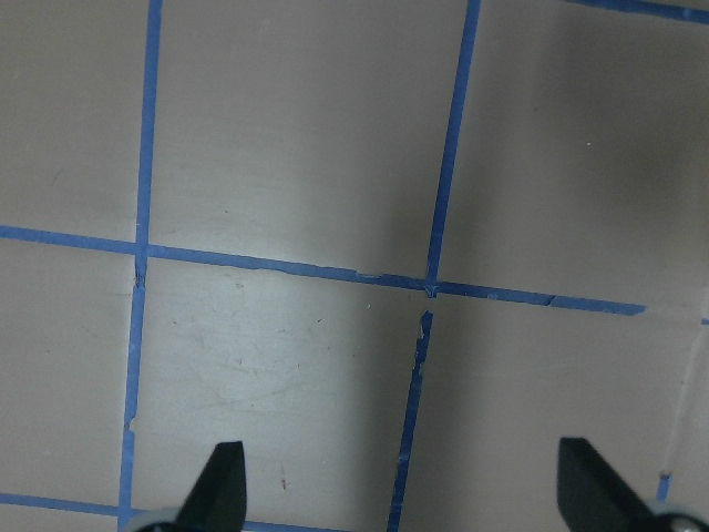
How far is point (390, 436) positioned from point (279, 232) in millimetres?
198

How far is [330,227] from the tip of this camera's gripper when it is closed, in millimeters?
269

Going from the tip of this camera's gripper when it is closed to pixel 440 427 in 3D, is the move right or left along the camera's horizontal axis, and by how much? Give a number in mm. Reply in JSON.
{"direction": "right", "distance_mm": 59}

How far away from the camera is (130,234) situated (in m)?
0.408

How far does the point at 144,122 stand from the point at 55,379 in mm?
225

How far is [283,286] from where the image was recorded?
1.371 ft

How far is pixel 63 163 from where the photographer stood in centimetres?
39.8

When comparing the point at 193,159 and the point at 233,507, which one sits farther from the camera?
the point at 193,159

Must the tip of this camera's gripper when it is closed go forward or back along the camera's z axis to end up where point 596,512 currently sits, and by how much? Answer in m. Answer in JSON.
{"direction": "back", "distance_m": 0.040}

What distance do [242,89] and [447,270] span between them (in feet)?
0.704

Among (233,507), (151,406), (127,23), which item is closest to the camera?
(233,507)

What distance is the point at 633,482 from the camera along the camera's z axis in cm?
45.6

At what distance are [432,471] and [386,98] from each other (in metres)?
0.316

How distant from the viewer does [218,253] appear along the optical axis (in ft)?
1.352

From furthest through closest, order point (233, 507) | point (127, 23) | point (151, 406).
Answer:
point (151, 406)
point (127, 23)
point (233, 507)

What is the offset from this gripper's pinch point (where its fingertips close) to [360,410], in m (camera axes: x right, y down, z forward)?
(-0.010, 0.064, 0.277)

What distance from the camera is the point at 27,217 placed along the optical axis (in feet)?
1.327

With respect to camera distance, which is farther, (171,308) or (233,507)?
(171,308)

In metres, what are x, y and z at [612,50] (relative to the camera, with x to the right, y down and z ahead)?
(0.196, -0.167, 0.394)

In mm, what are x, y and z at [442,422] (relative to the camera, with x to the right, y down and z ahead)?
(73, 133, 441)

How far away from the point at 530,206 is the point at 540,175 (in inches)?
1.00

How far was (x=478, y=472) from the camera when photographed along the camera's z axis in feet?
1.477

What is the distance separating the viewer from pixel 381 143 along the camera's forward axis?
40.1 centimetres

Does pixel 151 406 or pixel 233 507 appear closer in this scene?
pixel 233 507

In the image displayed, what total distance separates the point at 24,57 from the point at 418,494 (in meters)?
0.475

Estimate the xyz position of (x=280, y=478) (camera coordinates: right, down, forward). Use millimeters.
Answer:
(-67, 183, 446)

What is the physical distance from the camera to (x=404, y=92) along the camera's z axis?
0.395m
